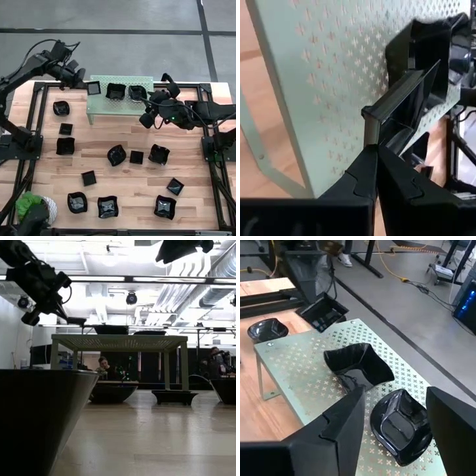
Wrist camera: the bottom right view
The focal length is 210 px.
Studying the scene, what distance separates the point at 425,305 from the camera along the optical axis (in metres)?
2.88

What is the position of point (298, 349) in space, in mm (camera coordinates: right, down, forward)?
(-98, -15, 369)

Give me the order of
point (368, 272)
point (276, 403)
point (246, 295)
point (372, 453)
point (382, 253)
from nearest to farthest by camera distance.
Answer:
point (372, 453) → point (276, 403) → point (246, 295) → point (368, 272) → point (382, 253)

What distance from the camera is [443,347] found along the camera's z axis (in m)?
2.26

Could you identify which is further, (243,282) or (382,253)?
(382,253)

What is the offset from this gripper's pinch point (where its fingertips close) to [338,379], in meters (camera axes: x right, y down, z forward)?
(-0.050, 0.014, 0.223)

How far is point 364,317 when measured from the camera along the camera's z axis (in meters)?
2.36

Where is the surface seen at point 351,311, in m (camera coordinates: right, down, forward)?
(-0.063, -0.522, 2.391)

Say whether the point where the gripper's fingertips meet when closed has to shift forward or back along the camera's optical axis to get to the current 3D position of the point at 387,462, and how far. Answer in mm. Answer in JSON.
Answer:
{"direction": "forward", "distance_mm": 155}

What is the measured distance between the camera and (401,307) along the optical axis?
2701 millimetres

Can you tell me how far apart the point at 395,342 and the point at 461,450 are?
2.12 m

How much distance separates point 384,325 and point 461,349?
2.979 ft

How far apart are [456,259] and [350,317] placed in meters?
2.65

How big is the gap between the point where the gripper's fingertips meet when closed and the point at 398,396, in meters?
0.21

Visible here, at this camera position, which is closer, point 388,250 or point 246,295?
point 246,295

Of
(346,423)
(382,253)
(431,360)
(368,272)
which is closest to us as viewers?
(346,423)

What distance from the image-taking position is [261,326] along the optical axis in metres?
0.55

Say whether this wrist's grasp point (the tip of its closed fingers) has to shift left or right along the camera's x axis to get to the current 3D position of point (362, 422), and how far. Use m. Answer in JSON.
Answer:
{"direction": "left", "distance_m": 0.019}

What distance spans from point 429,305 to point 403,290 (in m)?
0.45

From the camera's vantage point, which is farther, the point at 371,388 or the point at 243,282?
the point at 243,282

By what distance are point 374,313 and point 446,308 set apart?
121.6cm

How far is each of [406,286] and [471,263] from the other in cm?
123.9

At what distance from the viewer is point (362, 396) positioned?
0.10m

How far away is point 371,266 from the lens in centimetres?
327.3

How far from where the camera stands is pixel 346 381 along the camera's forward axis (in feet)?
1.05

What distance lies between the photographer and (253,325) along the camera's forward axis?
1.767 feet

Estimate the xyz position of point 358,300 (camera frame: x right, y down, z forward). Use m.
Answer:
(0.010, -0.693, 2.589)
